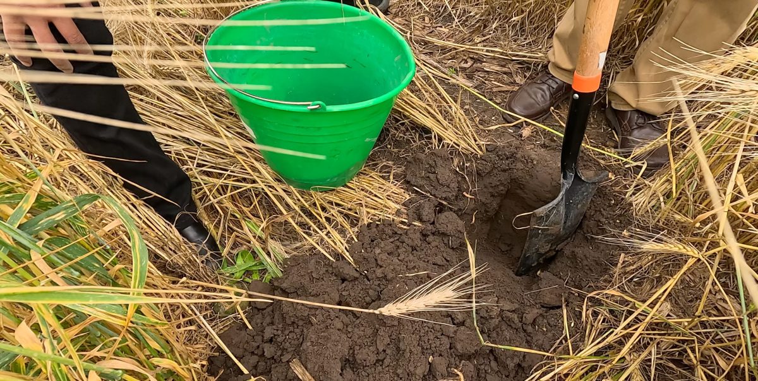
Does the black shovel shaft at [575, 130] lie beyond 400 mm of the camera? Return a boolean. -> true
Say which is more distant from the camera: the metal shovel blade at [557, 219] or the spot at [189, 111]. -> spot at [189, 111]
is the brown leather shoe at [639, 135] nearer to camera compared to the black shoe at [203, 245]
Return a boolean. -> false
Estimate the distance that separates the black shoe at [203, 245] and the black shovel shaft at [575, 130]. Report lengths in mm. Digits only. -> 685
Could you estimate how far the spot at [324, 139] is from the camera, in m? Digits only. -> 1.032
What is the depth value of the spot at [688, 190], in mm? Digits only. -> 1005
